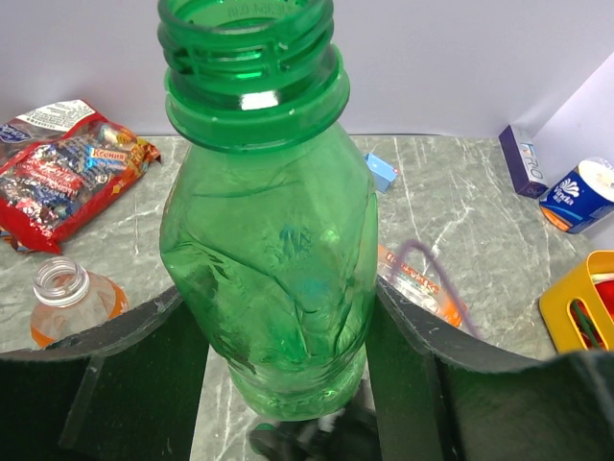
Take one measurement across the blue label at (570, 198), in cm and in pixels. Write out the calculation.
Actual size ≈ 9.7 cm
Endpoints: (558, 183), (591, 224)
Apparent size = √((591 - 558)² + (224 - 183)²) = 53 px
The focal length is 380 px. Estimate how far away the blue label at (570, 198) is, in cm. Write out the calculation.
Distance = focal length × actual size / apparent size = 380 × 9.7 / 53 = 69.5 cm
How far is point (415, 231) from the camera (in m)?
0.637
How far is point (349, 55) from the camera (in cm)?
60.8
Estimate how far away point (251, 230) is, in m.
0.079
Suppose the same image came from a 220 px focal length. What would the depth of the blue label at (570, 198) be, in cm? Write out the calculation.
Distance = focal length × actual size / apparent size = 220 × 9.7 / 53 = 40.3 cm
